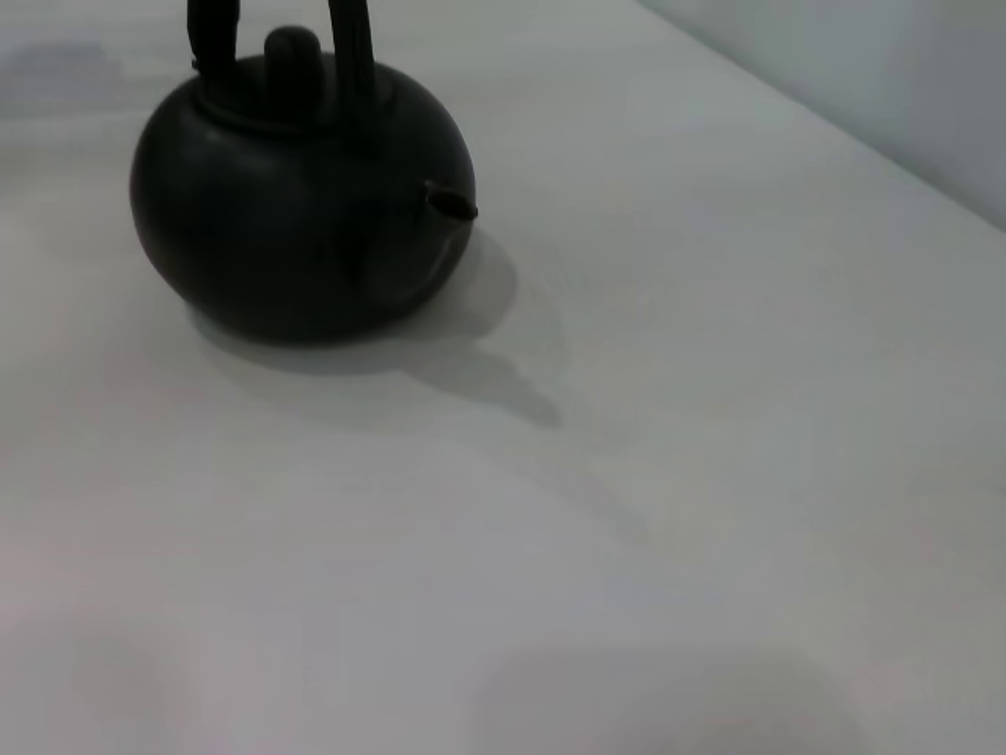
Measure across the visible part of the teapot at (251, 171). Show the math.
Actual size ~ 12.5 cm
Endpoints: (131, 171), (473, 171)
Size in the image = 473 - 131 = 342 px
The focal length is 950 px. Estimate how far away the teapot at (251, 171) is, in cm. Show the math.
Distance from the camera = focal length * actual size / size in the image = 950 * 12.5 / 342 = 34.7 cm
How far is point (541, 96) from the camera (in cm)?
56.1
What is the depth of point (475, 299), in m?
0.403
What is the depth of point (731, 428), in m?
0.346
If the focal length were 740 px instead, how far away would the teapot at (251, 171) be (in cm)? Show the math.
Distance from the camera = focal length * actual size / size in the image = 740 * 12.5 / 342 = 27.0 cm
